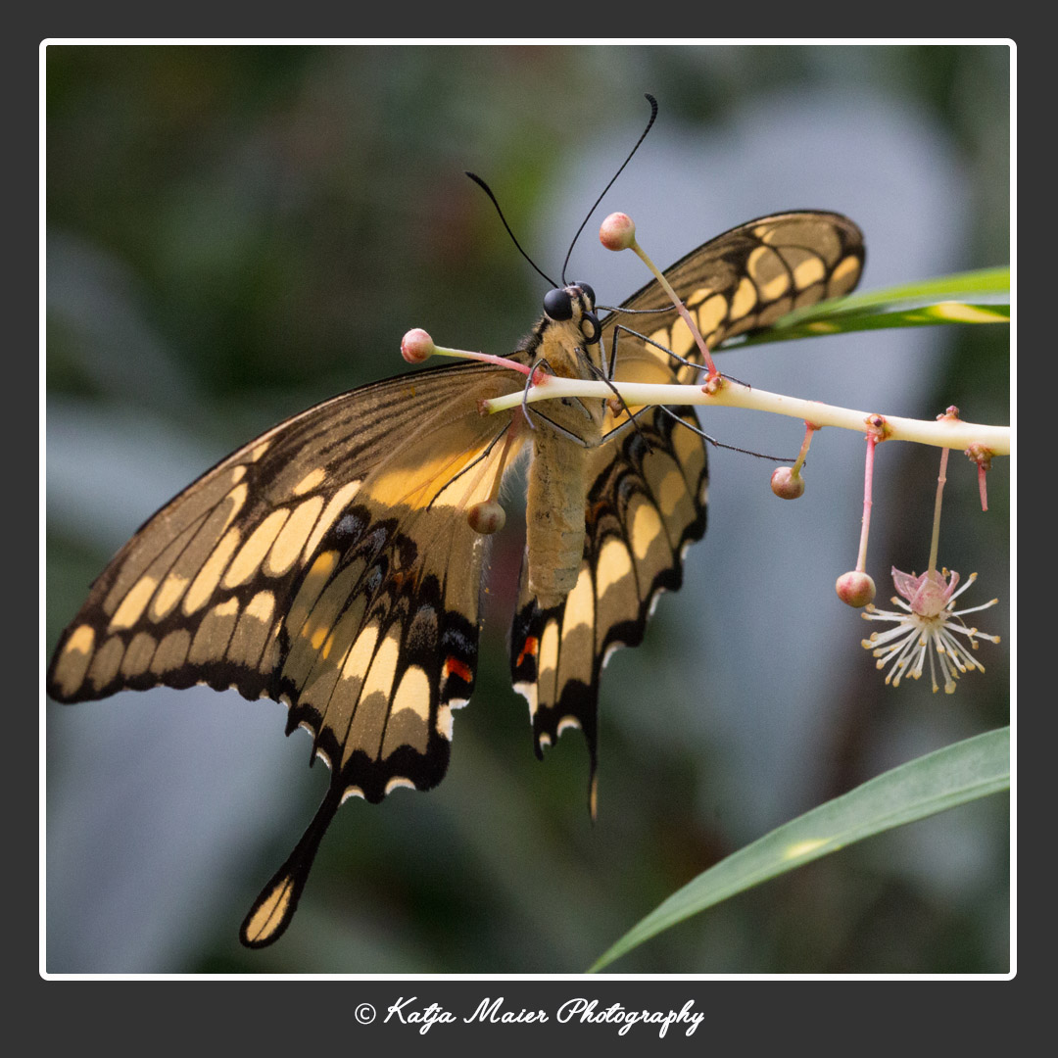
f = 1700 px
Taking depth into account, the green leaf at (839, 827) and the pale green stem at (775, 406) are 2.0 inches apart.
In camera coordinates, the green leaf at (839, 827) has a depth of 7.6 inches.
